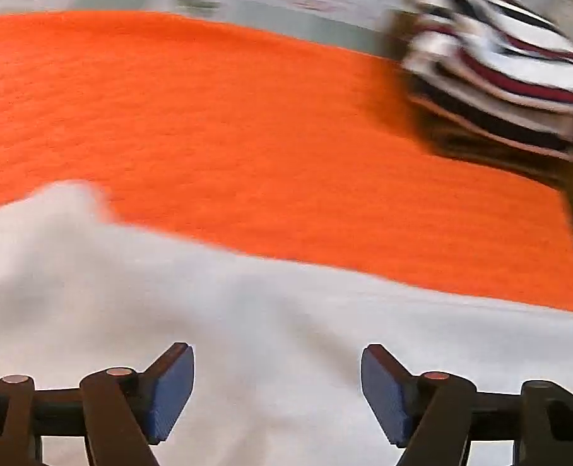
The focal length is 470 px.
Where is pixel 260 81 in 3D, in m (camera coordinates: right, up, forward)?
(-0.026, 0.149, 0.451)

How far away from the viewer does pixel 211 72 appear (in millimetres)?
444

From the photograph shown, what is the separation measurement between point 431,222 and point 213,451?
10.42 inches

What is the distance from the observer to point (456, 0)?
0.41 m

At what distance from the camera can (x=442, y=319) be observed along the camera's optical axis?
29.5cm

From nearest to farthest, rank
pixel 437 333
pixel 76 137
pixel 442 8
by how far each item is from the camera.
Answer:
pixel 437 333 → pixel 76 137 → pixel 442 8

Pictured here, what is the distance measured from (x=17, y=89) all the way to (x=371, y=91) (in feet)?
1.17

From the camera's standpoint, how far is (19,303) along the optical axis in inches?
8.91

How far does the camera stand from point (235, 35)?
0.47 meters

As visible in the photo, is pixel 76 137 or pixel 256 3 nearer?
pixel 76 137

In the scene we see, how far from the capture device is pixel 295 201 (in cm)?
37.1

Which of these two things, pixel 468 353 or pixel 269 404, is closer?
pixel 269 404

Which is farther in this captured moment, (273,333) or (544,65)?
(544,65)

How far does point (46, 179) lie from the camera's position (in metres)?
0.33

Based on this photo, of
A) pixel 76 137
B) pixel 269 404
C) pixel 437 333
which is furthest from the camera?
pixel 76 137

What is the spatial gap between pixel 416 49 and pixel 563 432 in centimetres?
39.4

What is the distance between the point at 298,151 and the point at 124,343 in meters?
0.23

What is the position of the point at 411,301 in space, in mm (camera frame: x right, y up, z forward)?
(81, -44, 298)

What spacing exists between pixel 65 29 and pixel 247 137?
0.24 metres

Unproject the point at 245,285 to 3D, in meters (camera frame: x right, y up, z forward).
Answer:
(-0.022, -0.028, 0.254)

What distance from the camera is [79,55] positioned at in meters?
0.42

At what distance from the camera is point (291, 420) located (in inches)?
9.30

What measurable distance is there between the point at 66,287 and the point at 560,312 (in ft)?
1.15
